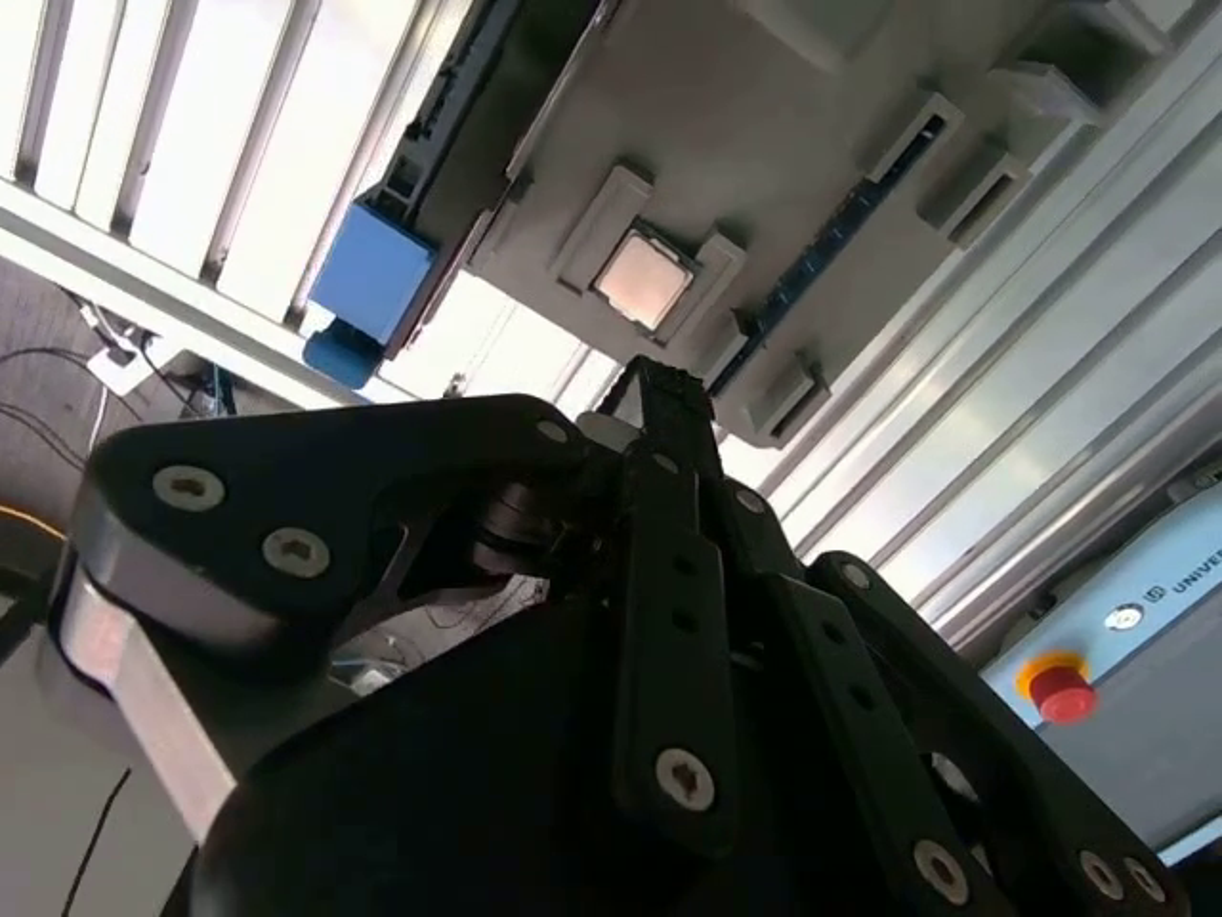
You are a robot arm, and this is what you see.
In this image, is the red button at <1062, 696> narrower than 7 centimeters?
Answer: yes
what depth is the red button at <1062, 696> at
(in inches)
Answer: Maybe 15.1 inches.
